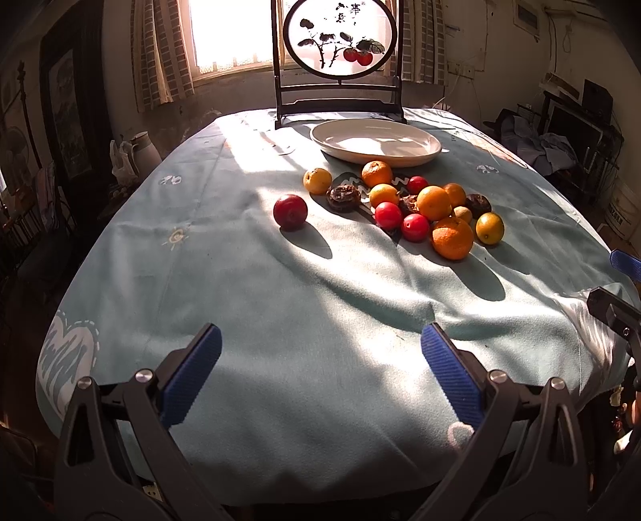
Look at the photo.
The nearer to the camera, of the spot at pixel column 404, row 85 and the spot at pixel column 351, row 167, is the spot at pixel column 351, row 167.
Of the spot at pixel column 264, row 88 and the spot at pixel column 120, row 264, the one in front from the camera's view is the spot at pixel column 120, row 264.
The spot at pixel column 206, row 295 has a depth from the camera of 21 cm.
